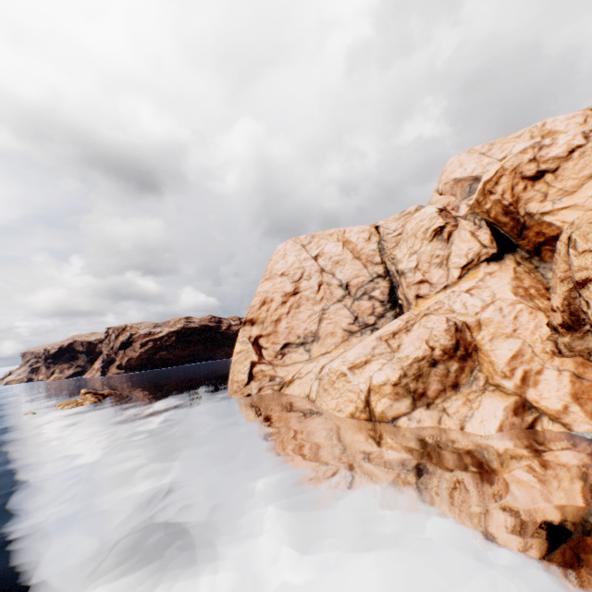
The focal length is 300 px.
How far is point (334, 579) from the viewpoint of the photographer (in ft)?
35.1

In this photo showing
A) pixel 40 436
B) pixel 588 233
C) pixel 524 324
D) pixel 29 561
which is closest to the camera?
pixel 29 561

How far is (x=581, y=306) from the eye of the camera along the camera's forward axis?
21.4 m

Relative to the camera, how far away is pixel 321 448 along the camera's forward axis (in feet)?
71.4

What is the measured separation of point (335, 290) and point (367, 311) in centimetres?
742

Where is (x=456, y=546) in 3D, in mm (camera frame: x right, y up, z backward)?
(6210, -9681, -11453)

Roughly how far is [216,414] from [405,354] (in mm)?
21826

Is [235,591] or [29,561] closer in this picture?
[235,591]

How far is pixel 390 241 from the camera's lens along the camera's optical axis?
50.8 meters

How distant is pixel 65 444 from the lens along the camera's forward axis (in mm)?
30016

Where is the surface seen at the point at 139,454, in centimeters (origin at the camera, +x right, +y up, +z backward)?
(-1316, -1331, -2484)

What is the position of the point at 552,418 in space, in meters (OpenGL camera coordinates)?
(17.60, -8.40, -20.30)

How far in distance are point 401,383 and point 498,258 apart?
65.2 feet

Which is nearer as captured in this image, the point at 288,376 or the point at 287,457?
the point at 287,457

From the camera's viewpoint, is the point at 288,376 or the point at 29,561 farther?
the point at 288,376

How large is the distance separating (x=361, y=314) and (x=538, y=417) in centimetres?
3054

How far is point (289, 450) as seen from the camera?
72.5ft

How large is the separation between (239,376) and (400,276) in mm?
27828

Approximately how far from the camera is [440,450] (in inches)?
750

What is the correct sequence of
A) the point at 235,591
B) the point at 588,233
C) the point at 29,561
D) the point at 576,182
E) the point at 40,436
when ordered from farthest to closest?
the point at 40,436, the point at 576,182, the point at 588,233, the point at 29,561, the point at 235,591

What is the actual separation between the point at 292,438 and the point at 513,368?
18340 mm

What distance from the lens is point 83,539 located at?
14.7 metres

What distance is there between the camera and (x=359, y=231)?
55000 millimetres
